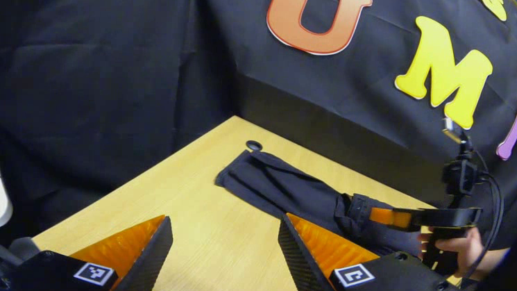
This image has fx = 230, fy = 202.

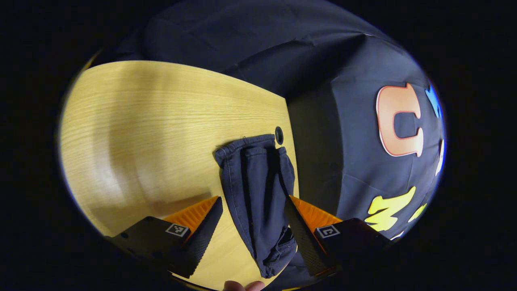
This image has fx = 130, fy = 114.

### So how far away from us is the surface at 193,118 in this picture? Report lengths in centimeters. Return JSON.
{"result_cm": 15.1}

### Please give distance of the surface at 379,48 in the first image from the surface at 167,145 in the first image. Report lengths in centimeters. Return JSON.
{"result_cm": 85.6}

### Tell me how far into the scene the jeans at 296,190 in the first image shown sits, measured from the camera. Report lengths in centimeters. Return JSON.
{"result_cm": 50.6}

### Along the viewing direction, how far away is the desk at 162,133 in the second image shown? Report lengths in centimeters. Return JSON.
{"result_cm": 11.3}

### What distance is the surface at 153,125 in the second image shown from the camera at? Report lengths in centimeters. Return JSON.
{"result_cm": 10.5}

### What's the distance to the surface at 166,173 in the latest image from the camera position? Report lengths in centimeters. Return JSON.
{"result_cm": 11.4}

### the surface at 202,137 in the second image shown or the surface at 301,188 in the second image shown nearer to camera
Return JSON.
{"result": "surface at 202,137 in the second image shown"}

